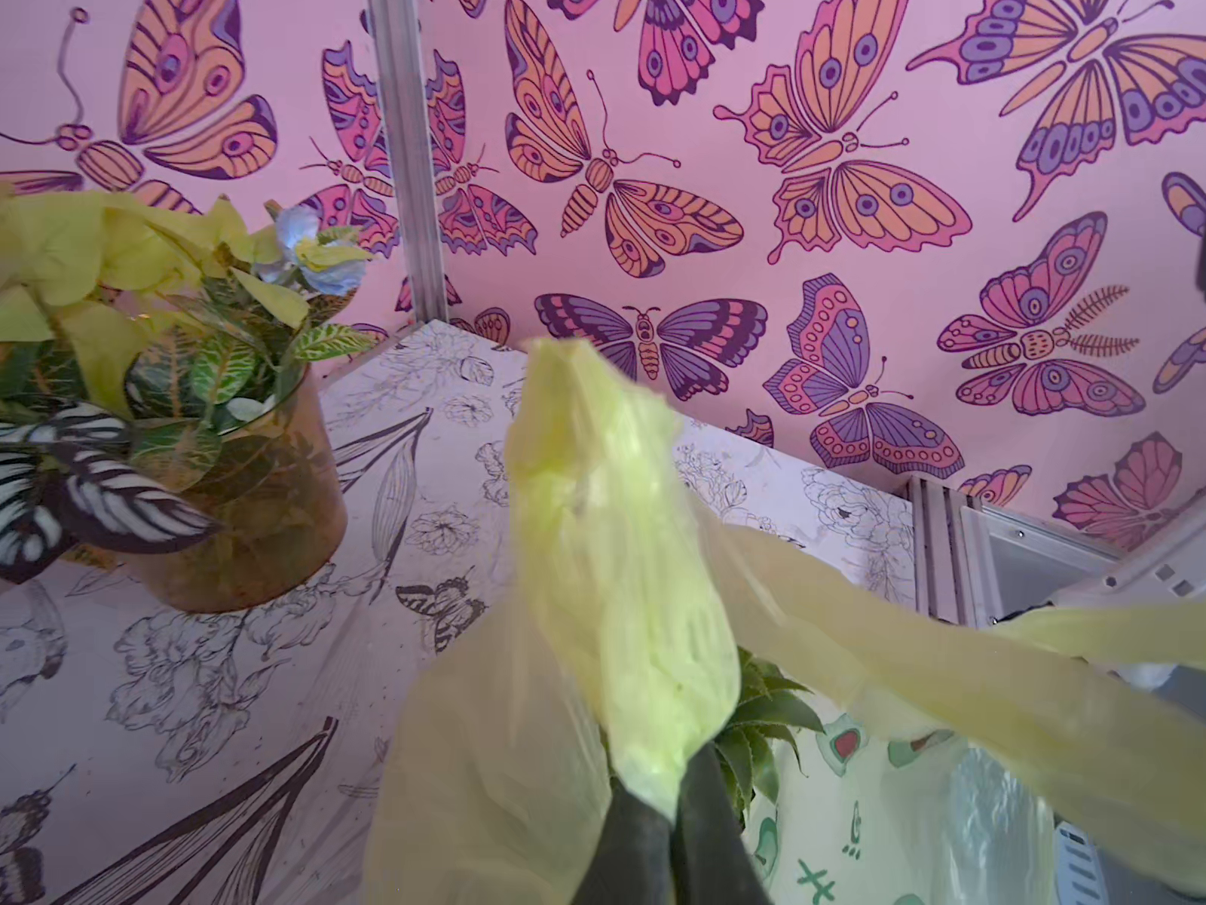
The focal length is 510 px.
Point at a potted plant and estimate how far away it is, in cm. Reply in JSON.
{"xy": [151, 322], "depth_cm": 31.3}
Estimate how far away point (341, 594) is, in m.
0.43
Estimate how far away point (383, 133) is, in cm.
61.4
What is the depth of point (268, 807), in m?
0.32
